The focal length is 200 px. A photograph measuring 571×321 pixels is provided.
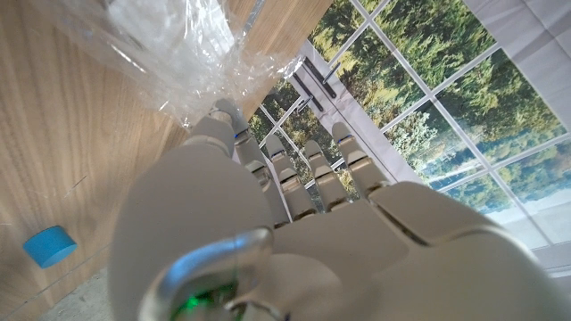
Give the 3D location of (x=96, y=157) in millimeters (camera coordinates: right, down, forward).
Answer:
(-225, -9, 243)

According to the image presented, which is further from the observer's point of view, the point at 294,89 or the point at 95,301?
the point at 95,301

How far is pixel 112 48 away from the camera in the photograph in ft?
0.525

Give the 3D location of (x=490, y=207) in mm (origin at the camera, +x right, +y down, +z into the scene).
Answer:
(479, 88, 455)

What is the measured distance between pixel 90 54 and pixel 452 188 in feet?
2.151

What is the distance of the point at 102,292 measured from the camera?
638 millimetres

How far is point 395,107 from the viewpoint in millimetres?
461

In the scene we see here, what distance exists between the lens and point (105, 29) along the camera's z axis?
0.480 ft

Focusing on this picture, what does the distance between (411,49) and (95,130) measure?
1.777 ft

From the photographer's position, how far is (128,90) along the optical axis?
204 millimetres

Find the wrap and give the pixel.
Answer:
[178,49]

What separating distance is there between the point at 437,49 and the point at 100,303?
109.6 centimetres

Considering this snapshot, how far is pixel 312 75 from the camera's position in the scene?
51.8 cm

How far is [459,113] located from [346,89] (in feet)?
0.777

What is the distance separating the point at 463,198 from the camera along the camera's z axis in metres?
0.472

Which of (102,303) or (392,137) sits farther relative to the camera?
(102,303)

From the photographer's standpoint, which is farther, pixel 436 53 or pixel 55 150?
pixel 436 53

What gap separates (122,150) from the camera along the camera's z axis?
270 mm
